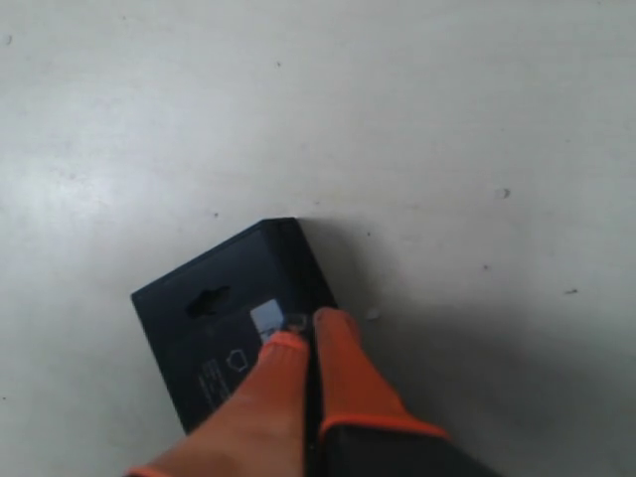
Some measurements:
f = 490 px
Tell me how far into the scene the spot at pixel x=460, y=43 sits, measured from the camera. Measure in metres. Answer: 0.135 metres.
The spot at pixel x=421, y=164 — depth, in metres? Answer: 0.140 metres.
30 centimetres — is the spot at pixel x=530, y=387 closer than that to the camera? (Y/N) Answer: Y.
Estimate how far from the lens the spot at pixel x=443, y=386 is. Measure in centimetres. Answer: 14.0 centimetres.
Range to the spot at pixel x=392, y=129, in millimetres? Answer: 143 millimetres.
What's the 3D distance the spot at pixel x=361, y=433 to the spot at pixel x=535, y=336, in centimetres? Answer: 8.0 centimetres.
